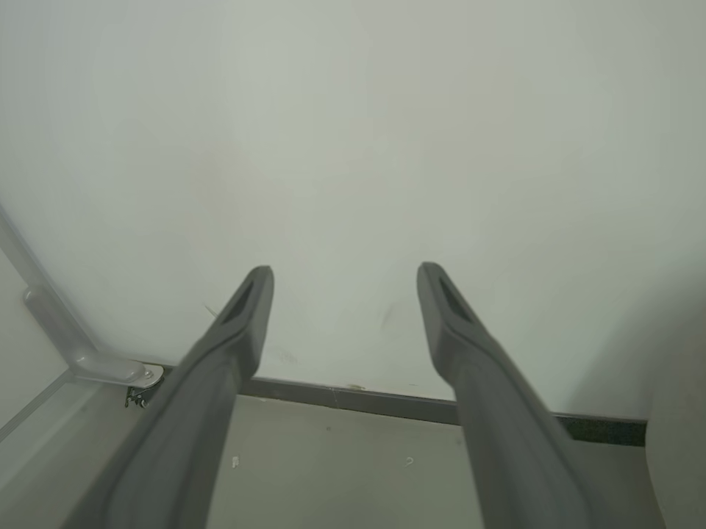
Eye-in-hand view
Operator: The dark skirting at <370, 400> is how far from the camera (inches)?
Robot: About 21.2 inches.
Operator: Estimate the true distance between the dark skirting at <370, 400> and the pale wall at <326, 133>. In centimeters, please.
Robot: About 38.5 centimeters.
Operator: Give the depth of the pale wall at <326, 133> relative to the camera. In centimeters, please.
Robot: About 33.0 centimeters.
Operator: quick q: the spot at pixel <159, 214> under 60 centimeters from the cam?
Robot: Yes.
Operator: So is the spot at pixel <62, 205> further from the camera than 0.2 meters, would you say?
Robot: Yes.
